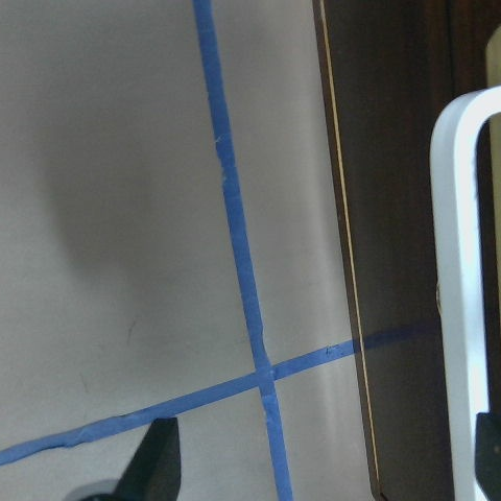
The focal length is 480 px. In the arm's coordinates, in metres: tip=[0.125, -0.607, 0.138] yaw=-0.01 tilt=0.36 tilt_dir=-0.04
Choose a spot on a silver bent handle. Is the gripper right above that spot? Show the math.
Silver bent handle: at (461, 120)
Where the gripper would land: (228, 322)
Gap right in the image ≈ 0.035 m
Gap up in the image ≈ 0.096 m
Image right, in the arm's axes = (cos(yaw), sin(yaw)) = (cos(-0.01), sin(-0.01)) = (1.000, -0.010)
Image up, in the arm's axes = (-sin(yaw), cos(yaw)) = (0.010, 1.000)
Move = gap right · image right + gap up · image up = 0.035 · (1.000, -0.010) + 0.096 · (0.010, 1.000) = (0.036, 0.096) m
Target = tip + move = (0.125, -0.607) + (0.036, 0.096) = (0.161, -0.511) m
Length of the move = √(0.036² + 0.096²) = 0.103 m
Lined up (within 0.02 m)? 0.103 ≥ 0.02, so no
